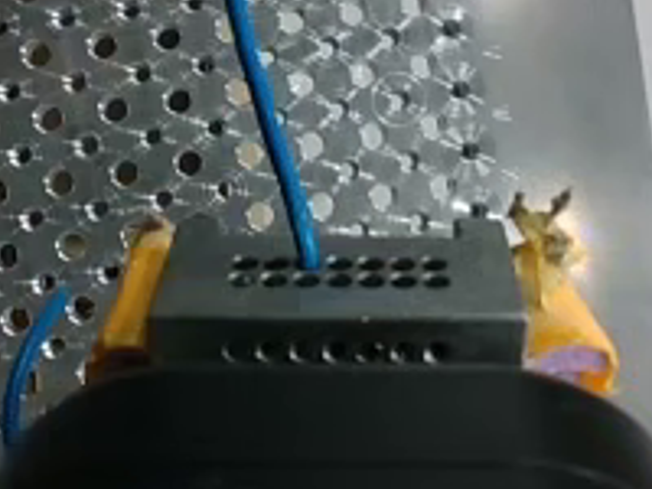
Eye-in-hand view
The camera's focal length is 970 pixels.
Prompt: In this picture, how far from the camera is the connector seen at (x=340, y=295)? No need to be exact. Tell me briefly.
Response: About 10 cm.

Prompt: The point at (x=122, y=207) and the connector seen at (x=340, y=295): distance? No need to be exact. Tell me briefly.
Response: Around 21 cm.

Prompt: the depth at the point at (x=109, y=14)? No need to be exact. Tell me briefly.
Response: Somewhere near 30 cm.

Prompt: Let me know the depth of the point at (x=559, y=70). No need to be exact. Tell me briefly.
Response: Maybe 32 cm.

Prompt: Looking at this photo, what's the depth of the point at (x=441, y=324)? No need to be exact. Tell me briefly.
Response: Roughly 10 cm from the viewpoint.

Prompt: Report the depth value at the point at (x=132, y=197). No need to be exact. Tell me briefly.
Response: Maybe 31 cm.

